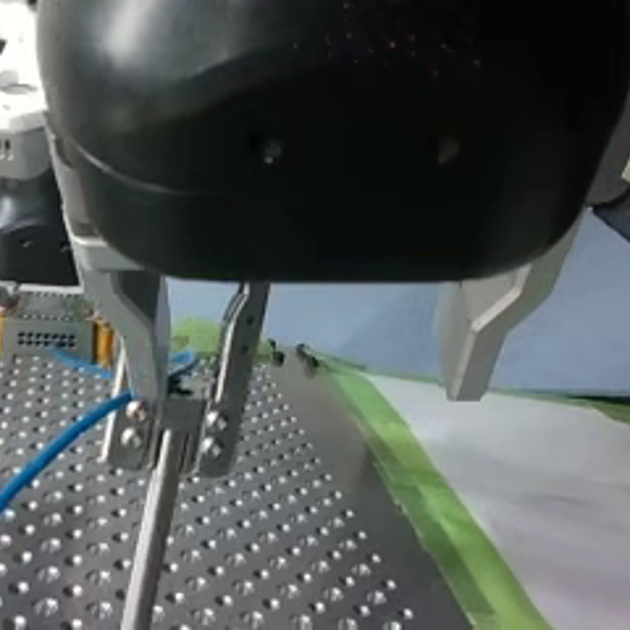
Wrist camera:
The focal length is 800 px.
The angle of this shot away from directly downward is 76°.
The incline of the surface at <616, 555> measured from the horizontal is 8°.
